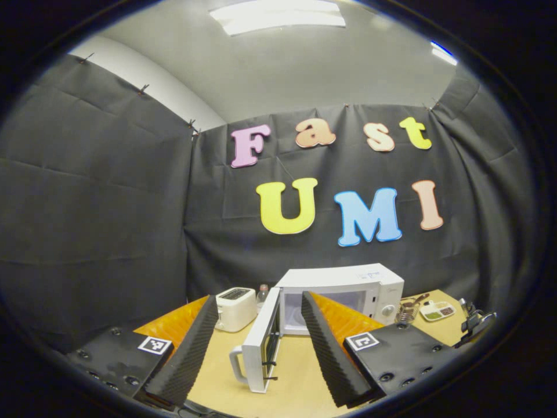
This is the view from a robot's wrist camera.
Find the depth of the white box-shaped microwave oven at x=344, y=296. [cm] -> 58.7cm.
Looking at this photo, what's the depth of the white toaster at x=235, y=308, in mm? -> 644mm.
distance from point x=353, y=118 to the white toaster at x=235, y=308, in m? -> 1.468m.
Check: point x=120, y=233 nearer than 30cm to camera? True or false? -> False.
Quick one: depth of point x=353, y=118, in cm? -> 110.9cm.
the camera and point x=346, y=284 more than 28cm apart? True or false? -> True.
